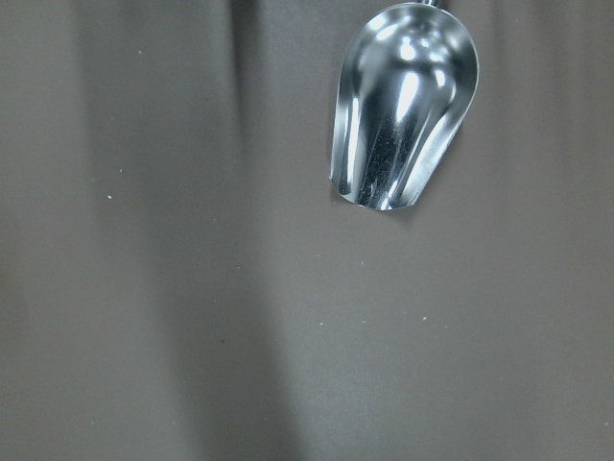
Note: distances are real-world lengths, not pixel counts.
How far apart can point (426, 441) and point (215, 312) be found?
0.674ft

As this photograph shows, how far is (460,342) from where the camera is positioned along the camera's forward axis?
36.3cm

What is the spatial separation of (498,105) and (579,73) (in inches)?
2.68

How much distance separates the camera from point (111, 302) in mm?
366

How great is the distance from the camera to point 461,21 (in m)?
0.347

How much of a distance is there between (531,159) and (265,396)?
289 mm

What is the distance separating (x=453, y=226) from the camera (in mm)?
357

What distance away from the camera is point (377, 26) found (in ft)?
1.035

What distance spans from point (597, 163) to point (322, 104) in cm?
22.3

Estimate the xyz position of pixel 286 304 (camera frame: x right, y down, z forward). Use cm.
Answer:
(-1.8, 6.2, 36.4)

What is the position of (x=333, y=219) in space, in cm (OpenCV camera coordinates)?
(2.0, -0.8, 35.9)

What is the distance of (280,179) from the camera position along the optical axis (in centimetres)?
35.8

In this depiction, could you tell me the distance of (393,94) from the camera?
0.323 m

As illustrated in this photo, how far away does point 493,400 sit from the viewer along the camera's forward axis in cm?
36.6

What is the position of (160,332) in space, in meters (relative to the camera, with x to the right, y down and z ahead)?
(-0.122, 0.086, 0.367)

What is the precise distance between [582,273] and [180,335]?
0.331 m

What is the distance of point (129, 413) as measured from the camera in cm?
37.2

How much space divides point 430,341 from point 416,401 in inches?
2.05
